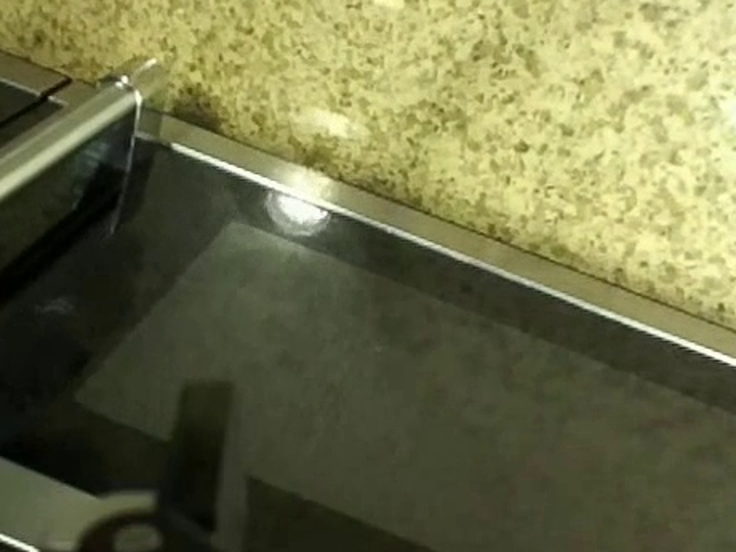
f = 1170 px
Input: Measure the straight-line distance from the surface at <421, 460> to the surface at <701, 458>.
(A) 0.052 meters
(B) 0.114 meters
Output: (B) 0.114 meters
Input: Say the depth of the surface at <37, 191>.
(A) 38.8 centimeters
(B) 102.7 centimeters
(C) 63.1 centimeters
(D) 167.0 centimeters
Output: (A) 38.8 centimeters
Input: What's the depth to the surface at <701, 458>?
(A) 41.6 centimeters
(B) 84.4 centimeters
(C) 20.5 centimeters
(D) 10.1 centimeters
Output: (A) 41.6 centimeters
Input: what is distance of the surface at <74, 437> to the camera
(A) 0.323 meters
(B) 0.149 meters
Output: (A) 0.323 meters
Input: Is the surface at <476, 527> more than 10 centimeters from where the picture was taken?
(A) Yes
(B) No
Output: (A) Yes
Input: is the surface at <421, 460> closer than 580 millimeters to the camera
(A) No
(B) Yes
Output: (B) Yes
